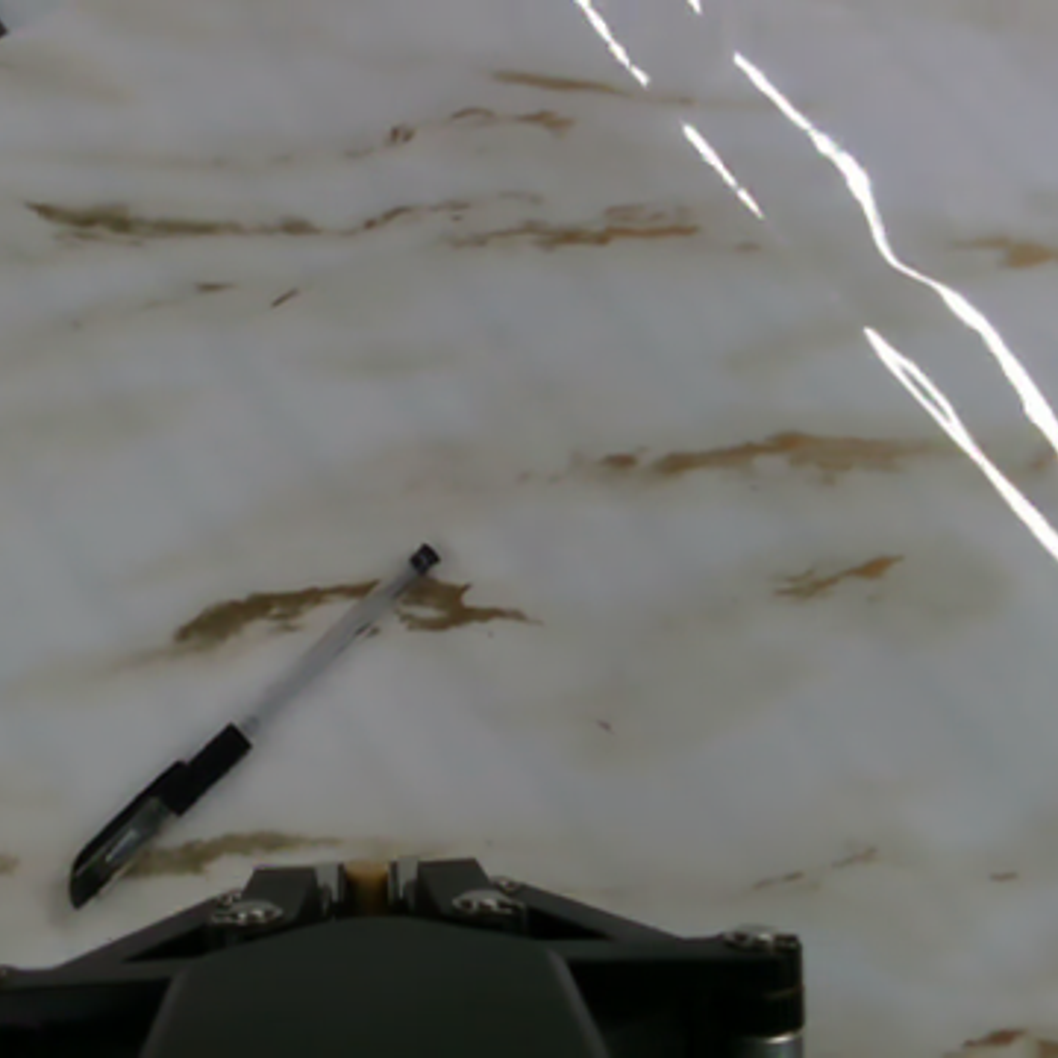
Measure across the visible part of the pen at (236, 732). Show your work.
Physical size ≈ 14.7 cm
Endpoints: (72, 886), (433, 550)
Apparent size = √((433 − 72)² + (886 − 550)²) = 493 px
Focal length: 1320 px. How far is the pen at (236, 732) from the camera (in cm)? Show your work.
Depth = focal length × physical size / apparent size = 1320 × 14.7 / 493 = 39.4 cm
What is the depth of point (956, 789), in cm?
41.5
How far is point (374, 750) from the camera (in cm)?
40.2
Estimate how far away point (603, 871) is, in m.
0.397
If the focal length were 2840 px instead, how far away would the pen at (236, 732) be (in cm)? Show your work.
Depth = focal length × physical size / apparent size = 2840 × 14.7 / 493 = 84.7 cm
